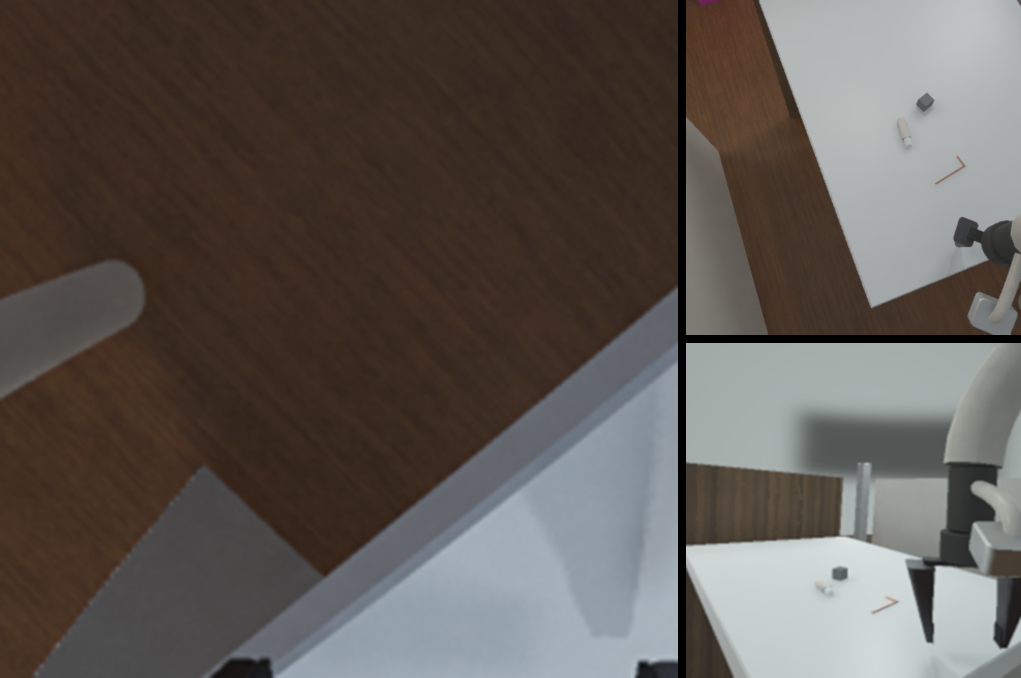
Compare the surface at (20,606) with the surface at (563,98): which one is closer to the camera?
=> The surface at (563,98)
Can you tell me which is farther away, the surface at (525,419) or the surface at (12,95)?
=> The surface at (12,95)
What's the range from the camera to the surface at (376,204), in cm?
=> ~89.3 centimeters
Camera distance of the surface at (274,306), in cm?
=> ~94.7 centimeters
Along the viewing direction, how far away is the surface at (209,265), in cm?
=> ~95.1 centimeters
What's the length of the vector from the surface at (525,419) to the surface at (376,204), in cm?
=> ~76.0 centimeters
